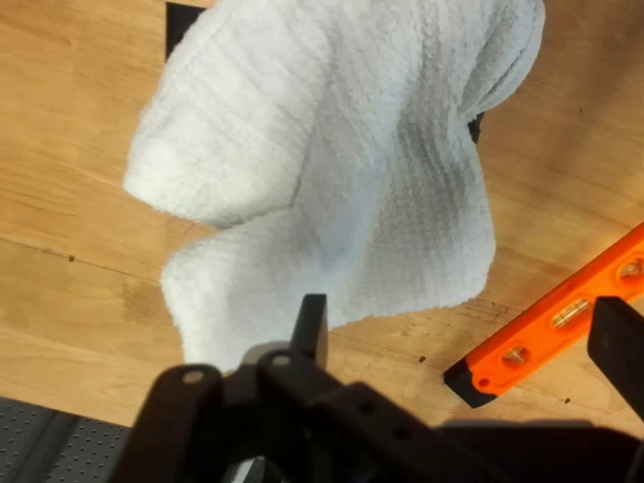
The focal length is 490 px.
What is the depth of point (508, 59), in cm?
18.7
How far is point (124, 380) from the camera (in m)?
0.42
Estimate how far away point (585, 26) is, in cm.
31.9
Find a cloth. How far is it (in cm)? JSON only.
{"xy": [366, 168], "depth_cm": 17.4}
